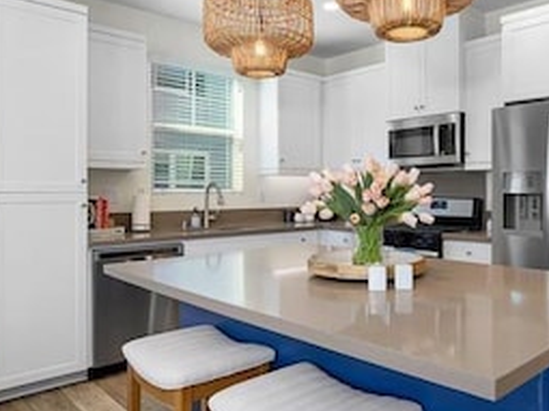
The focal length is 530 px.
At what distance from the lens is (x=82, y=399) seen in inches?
129

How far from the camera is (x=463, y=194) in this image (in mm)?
4239

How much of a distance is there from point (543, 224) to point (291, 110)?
2.68 metres

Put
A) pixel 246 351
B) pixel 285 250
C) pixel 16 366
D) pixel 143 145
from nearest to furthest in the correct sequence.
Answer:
pixel 246 351, pixel 285 250, pixel 16 366, pixel 143 145

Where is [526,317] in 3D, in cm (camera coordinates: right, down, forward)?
(64, 28, 125)

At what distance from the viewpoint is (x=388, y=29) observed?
1829 millimetres

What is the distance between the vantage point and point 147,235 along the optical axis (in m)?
3.86

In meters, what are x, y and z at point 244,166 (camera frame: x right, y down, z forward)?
(-0.23, -0.37, 4.99)

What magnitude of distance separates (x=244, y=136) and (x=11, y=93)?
6.93ft

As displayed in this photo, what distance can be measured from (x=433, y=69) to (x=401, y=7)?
95.5 inches

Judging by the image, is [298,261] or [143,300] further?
[143,300]

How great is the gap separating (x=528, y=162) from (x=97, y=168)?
302 cm

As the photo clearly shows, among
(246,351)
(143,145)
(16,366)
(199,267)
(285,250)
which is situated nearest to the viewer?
(246,351)

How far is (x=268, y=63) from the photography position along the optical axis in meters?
2.46

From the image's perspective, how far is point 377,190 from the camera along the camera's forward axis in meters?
1.76

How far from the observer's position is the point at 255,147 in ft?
16.4

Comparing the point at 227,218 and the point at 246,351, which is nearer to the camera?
the point at 246,351

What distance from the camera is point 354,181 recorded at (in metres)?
1.81

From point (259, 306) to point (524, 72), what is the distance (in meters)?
2.60

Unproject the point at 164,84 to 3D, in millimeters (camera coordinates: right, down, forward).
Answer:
(-854, -1001, 4469)

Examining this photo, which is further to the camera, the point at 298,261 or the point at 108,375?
the point at 108,375

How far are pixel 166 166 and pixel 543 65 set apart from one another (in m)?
3.01

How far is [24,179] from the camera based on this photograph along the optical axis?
3288 millimetres
